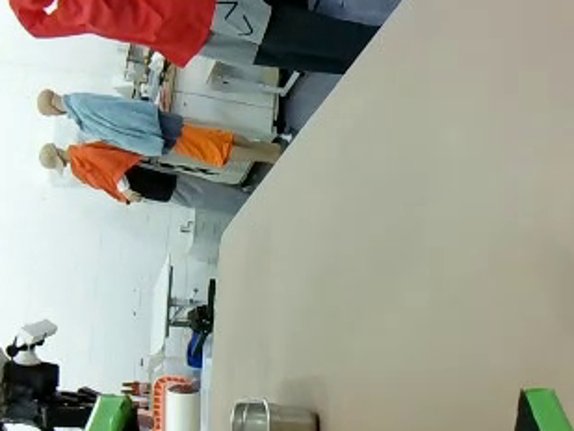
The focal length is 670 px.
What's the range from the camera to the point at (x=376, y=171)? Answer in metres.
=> 0.608 m.
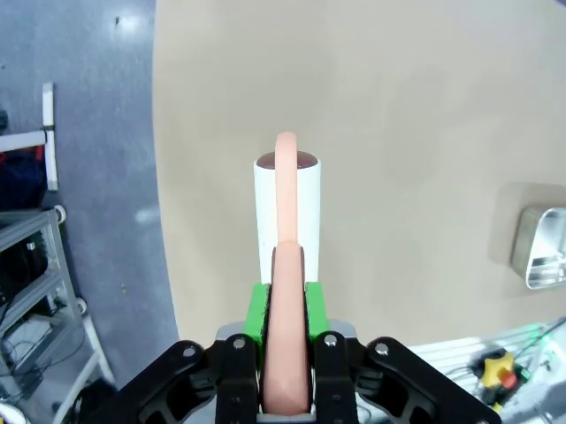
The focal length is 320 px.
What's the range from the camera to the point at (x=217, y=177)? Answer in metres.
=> 0.377 m.
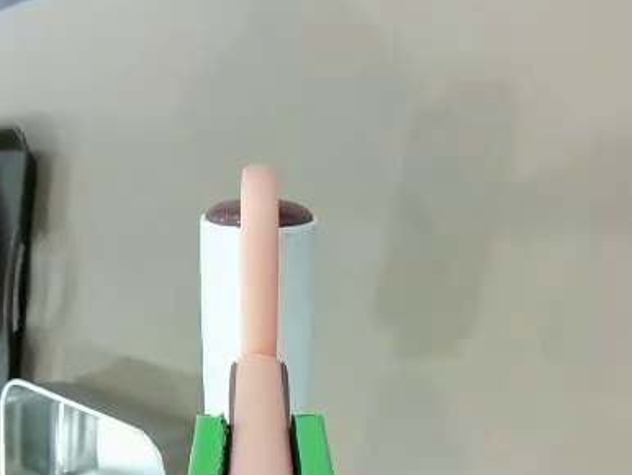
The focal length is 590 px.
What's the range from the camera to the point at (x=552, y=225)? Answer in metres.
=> 0.292 m.
